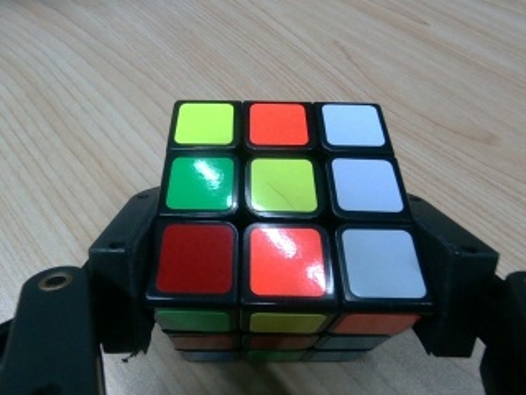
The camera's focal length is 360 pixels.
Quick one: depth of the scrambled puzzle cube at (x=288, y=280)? around 0.063 meters
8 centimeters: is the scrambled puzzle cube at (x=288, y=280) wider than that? no
